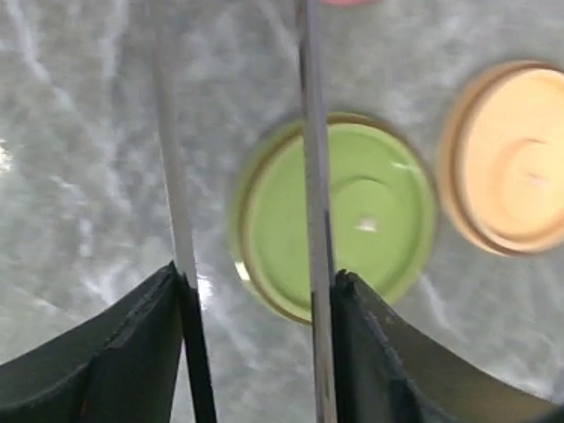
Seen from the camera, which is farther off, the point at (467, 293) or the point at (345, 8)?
point at (467, 293)
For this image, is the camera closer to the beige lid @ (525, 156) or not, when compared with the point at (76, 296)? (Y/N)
N
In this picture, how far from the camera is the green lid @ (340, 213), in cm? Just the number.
30.8
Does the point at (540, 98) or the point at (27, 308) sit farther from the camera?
point at (540, 98)
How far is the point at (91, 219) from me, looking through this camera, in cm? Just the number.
28.0
